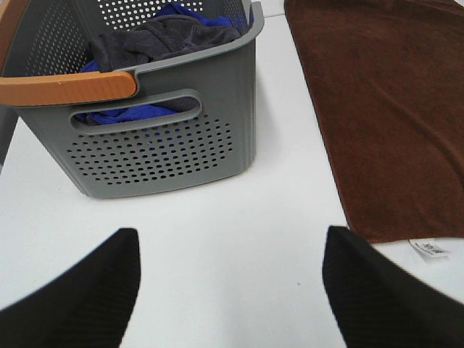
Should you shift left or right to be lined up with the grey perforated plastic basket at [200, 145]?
left
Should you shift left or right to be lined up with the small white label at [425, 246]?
right
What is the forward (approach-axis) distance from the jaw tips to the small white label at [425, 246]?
~21.2 centimeters
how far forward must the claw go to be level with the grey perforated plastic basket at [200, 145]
~26.8 centimeters
